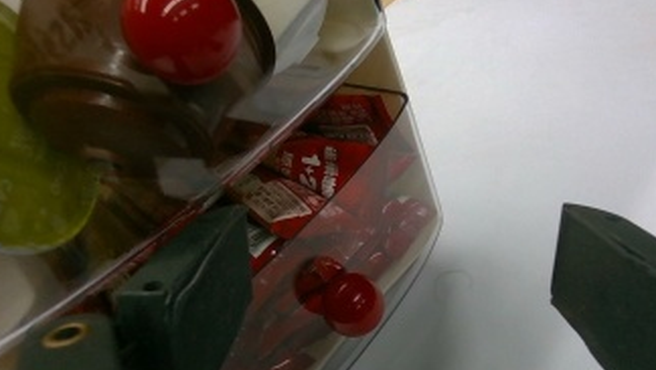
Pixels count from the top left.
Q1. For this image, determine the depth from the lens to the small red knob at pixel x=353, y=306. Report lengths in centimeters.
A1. 11.7

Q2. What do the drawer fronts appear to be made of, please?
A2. Clear plastic

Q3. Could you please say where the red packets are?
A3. The red packets are inside the lower drawer, beneath the upper one.

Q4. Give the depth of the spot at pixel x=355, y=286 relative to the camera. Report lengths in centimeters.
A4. 11.9

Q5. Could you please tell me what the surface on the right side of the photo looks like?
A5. A plain, pale white surface

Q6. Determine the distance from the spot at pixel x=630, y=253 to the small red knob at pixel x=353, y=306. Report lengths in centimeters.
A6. 6.8

